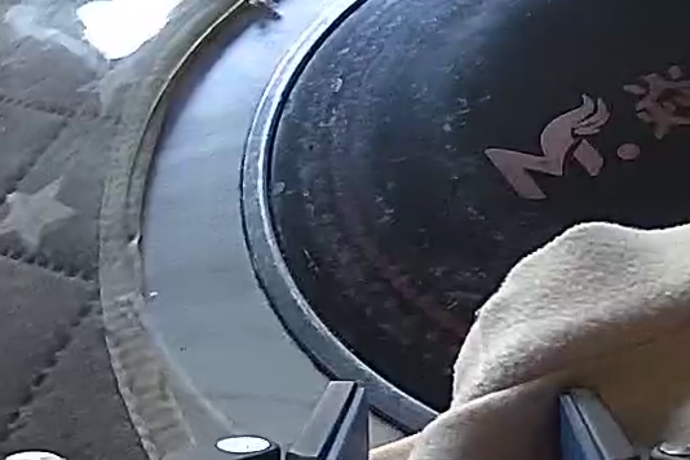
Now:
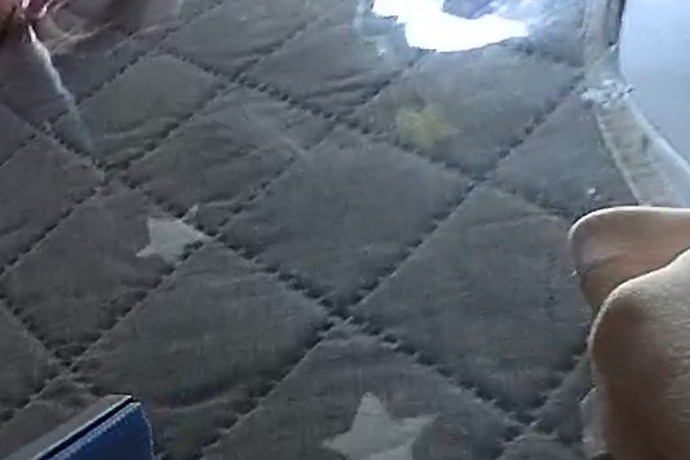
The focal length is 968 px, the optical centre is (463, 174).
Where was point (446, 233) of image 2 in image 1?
out of view
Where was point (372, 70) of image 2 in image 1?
out of view
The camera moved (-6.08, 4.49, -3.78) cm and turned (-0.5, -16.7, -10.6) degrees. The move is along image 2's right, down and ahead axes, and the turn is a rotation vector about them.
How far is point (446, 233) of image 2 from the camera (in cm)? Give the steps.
Same point in image 1: out of view, so can't triangulate
Estimated depth ≈ 24.1 cm
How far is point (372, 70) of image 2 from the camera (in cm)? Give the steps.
Same point in image 1: out of view, so can't triangulate
Estimated depth ≈ 30.7 cm
